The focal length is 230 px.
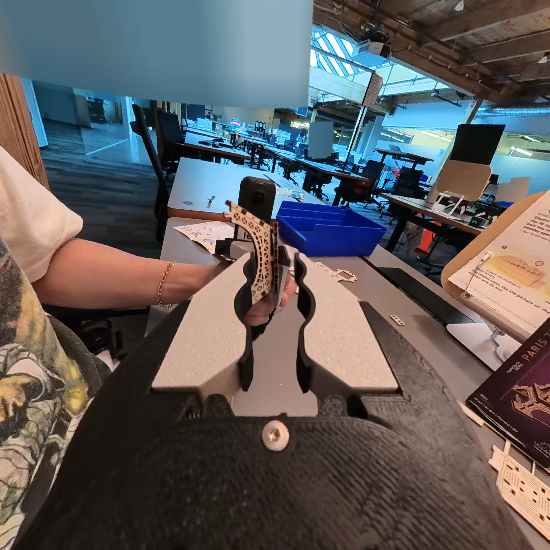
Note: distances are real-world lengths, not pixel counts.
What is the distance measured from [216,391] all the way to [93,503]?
31 mm

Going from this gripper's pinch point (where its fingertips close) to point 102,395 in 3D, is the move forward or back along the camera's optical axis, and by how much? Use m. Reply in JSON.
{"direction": "back", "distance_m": 0.092}

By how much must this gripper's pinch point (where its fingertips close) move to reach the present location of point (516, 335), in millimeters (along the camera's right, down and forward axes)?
(365, 106, 196)

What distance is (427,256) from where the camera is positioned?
3.043 meters

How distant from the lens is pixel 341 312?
0.088 metres

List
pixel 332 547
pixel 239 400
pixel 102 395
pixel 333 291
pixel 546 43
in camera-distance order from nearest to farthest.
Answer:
pixel 332 547 → pixel 102 395 → pixel 333 291 → pixel 239 400 → pixel 546 43

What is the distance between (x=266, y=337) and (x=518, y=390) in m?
0.347

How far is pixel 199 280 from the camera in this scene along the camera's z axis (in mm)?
325

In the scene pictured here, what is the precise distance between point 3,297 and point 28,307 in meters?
0.026

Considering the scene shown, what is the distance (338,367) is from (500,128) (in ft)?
6.908

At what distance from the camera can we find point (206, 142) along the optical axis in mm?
3019

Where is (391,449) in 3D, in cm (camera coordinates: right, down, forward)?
(2.4, 3.6, 4.8)

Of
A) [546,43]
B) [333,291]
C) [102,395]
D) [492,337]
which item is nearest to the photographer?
[102,395]

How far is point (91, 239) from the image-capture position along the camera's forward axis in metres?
1.906

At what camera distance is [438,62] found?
4867 millimetres

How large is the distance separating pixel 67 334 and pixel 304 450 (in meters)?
0.323

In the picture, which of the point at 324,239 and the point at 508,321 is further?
the point at 324,239

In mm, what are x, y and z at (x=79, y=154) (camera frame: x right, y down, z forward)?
(-3506, -2162, 4131)

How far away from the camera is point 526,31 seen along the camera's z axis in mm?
3981

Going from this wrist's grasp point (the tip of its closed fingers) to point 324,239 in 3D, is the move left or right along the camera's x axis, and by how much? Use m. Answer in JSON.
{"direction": "right", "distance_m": 0.140}

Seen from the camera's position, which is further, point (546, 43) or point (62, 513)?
point (546, 43)

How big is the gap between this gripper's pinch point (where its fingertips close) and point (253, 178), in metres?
0.169

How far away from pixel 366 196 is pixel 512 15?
323.6 cm

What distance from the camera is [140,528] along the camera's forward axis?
0.038 meters

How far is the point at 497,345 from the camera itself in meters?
0.475

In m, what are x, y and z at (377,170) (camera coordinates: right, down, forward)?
(1.725, -1.769, 3.888)

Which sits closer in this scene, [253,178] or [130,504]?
[130,504]
